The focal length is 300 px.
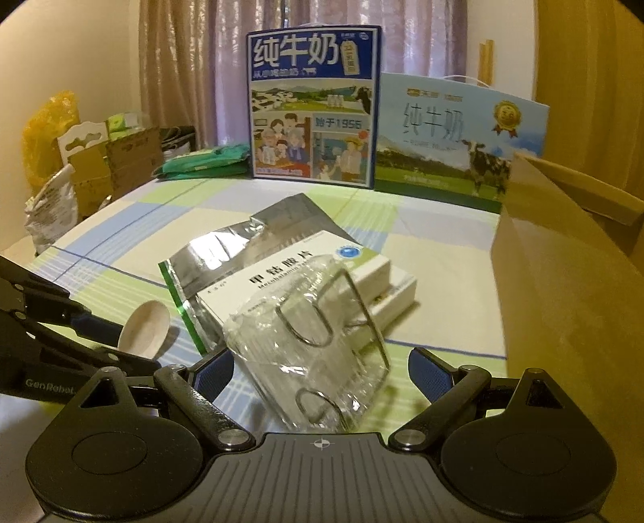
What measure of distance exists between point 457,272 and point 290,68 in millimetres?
396

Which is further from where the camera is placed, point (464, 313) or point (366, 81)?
point (366, 81)

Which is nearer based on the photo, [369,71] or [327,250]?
[327,250]

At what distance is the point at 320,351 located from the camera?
145 millimetres

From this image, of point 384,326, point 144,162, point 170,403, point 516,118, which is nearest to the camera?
point 170,403

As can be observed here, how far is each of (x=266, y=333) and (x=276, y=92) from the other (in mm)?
437

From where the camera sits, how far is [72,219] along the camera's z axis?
0.837 metres

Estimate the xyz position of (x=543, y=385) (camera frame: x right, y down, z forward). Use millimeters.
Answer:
(67, 32, 68)

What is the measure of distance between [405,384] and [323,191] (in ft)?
1.177

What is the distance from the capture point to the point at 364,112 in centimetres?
41.2

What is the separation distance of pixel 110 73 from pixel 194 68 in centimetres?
62.5

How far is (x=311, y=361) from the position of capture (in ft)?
0.467

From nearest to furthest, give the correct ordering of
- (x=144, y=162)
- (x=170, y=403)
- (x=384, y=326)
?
1. (x=170, y=403)
2. (x=384, y=326)
3. (x=144, y=162)

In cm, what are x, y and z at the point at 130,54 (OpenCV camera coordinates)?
(-121.4, -142.8, 121.7)

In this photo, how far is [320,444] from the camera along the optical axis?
0.056m

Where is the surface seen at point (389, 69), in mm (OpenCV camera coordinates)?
(301, -923, 1075)

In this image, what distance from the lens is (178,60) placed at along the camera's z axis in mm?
1241

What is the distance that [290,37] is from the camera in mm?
362

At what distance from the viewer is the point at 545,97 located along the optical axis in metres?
0.383

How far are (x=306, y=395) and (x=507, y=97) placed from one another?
18.36 inches

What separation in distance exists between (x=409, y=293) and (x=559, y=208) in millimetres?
134

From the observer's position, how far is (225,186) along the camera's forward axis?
0.498m

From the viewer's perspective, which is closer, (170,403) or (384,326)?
(170,403)
